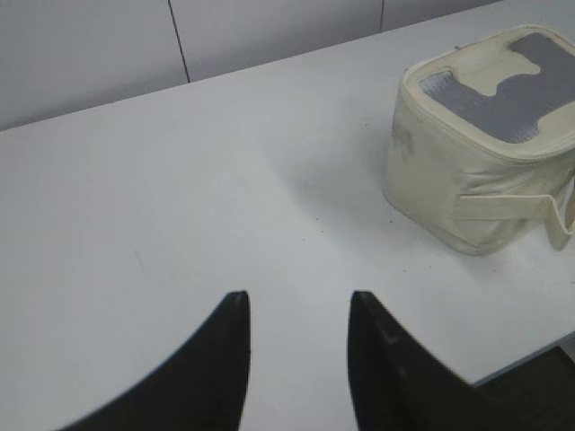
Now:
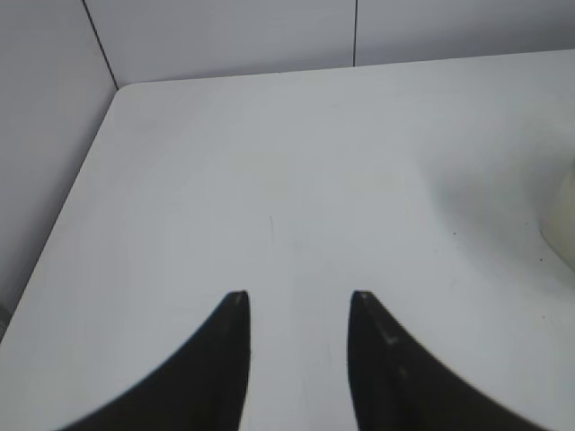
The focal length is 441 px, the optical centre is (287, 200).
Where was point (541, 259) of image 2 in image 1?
[391, 221]
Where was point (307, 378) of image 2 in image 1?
hidden
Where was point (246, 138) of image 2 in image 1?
[90, 176]
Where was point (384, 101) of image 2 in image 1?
[226, 111]
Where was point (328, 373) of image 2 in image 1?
hidden
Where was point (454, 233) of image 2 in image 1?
[315, 219]
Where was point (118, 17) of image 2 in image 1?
out of view
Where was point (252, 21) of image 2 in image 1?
[66, 53]
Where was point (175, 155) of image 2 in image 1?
[10, 214]
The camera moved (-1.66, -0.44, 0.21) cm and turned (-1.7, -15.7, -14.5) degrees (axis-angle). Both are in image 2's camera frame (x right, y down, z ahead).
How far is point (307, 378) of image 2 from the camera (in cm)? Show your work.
Match in image 1: hidden, so can't triangulate
Depth ≈ 37.0 cm
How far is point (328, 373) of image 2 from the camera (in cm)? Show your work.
Match in image 1: hidden, so can't triangulate
Depth ≈ 37.3 cm
